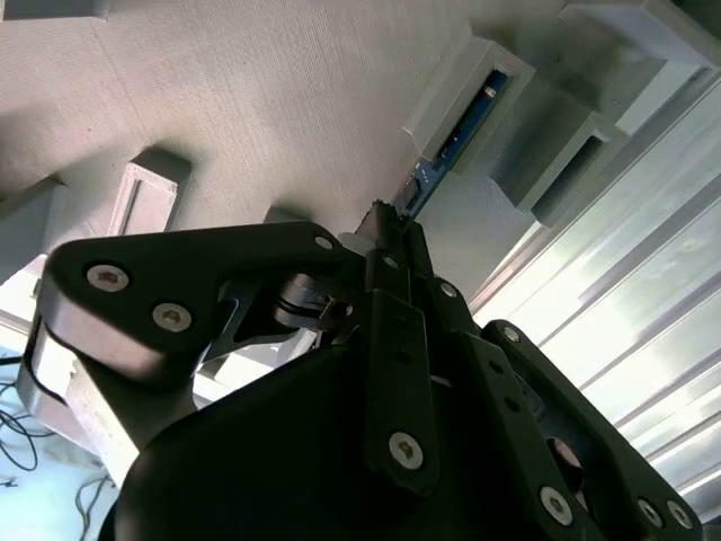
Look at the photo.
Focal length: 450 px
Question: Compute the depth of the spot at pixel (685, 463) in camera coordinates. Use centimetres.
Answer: About 25.5 centimetres

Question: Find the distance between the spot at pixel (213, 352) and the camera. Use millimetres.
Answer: About 97 millimetres

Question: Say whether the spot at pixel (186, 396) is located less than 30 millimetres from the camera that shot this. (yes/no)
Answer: No

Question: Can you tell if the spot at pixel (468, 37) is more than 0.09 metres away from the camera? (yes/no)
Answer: Yes

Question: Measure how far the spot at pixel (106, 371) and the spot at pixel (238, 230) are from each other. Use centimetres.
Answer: About 4.4 centimetres

